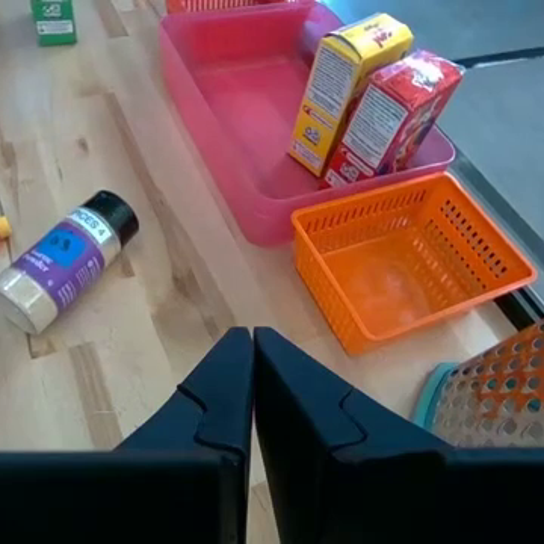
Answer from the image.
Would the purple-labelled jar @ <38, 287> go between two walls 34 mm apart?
No.
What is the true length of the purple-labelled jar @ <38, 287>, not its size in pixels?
116 mm.
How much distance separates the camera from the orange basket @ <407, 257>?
422 mm.
